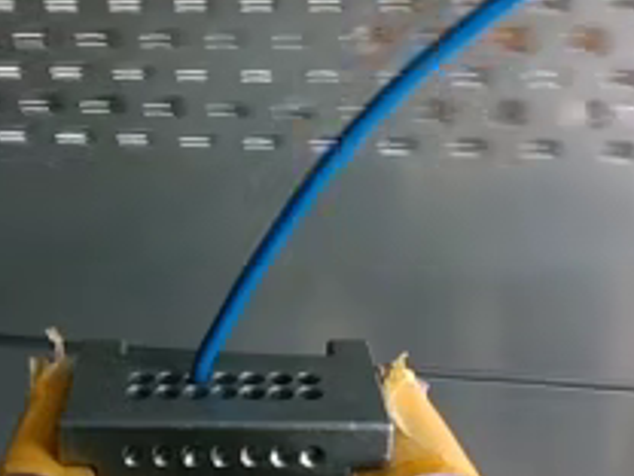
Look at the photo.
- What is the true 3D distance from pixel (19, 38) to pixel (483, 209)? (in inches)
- It's about 5.9 in.
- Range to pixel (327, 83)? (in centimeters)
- It's 27.3 cm away.
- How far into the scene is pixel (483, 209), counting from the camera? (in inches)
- Estimated at 10.9 in.
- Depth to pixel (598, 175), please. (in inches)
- 10.8 in from the camera.
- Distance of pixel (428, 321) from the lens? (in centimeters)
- 28.6 cm from the camera.
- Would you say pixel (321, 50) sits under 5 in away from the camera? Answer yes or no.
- no
